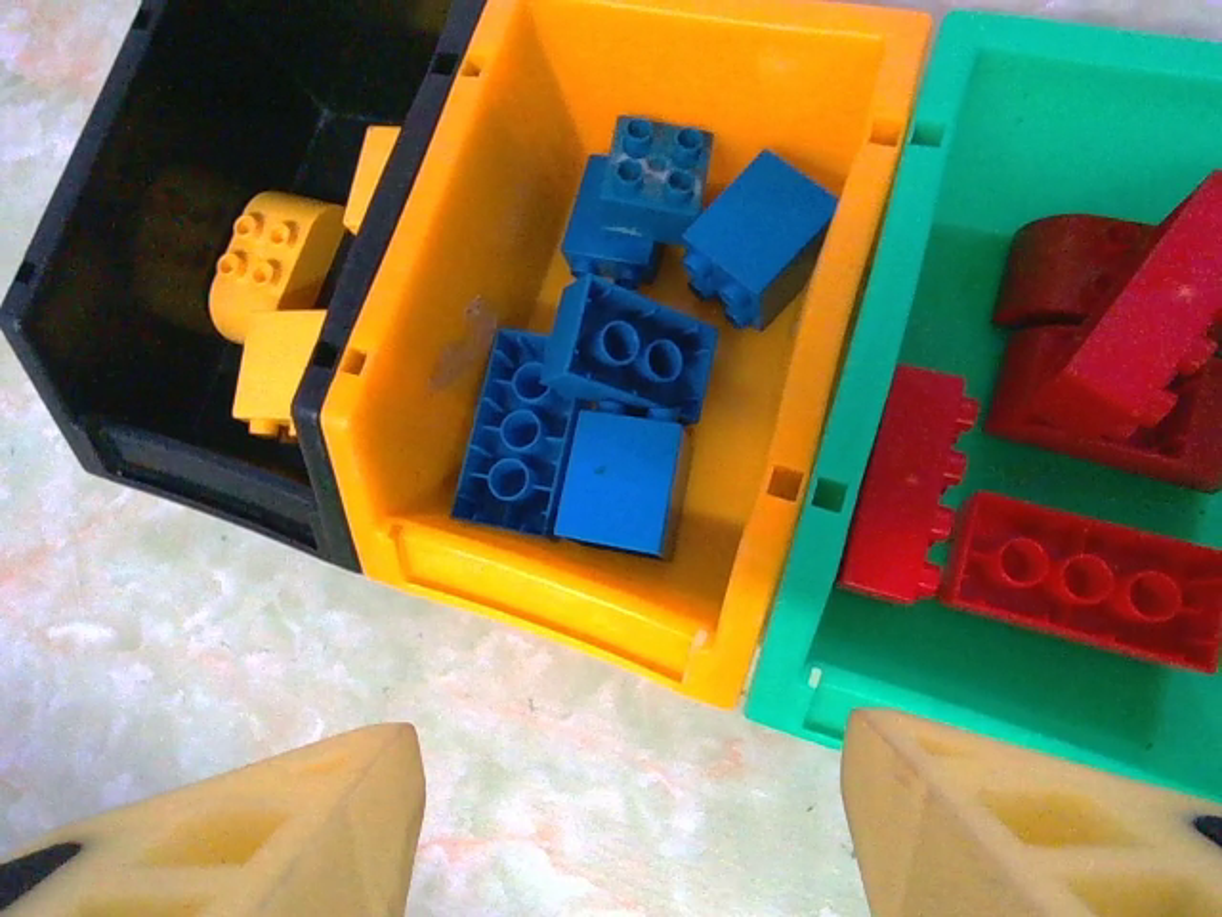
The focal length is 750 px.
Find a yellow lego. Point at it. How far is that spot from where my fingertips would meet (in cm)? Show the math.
Where the fingertips would meet: at (630, 751), depth ≈ 9.3 cm
Yellow lego: at (273, 266), depth ≈ 27.1 cm
Ahead = object depth − fingertip depth = 27.1 − 9.3 = 17.8 cm
Right of the fingertips ≈ -12.7 cm
Down from the fingertips ≈ -10.7 cm
Total distance = √(ahead² + right² + down²) = √(17.8² + (-12.7)² + (-10.7)²) = 24.3 cm
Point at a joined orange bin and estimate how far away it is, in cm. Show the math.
Location: (808, 81)
Edge pixels: (399, 224), (837, 364)
Apparent size = √((837 − 399)² + (364 − 224)²) = 460 px
Physical size ≈ 11.9 cm
Depth = focal length × physical size / apparent size = 750 × 11.9 / 460 = 19.4 cm
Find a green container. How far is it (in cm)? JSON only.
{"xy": [1045, 119], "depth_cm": 18.8}
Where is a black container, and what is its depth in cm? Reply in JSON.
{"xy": [235, 100], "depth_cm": 27.0}
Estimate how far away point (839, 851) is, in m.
0.22
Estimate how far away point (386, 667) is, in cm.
25.8
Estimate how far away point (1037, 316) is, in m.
0.22
